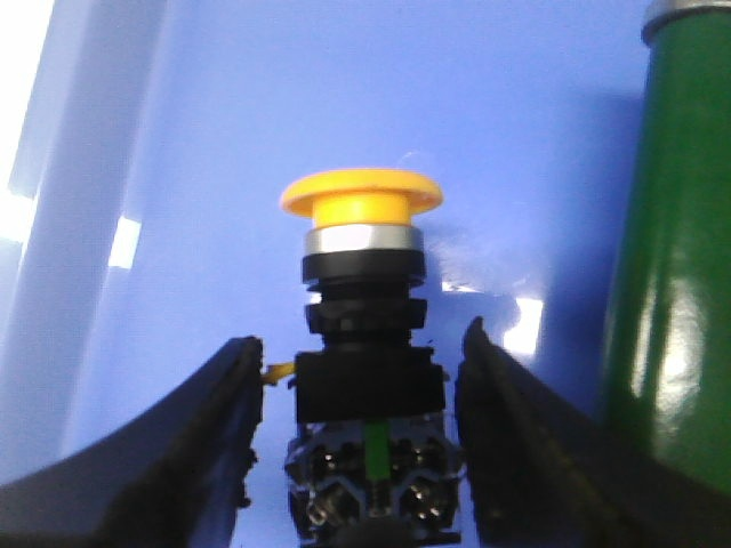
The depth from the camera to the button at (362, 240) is 0.116m.
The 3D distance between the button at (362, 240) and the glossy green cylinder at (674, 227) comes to 0.064m.
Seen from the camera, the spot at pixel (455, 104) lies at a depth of 0.194m.
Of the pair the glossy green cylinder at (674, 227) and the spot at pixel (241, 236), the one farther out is the spot at pixel (241, 236).
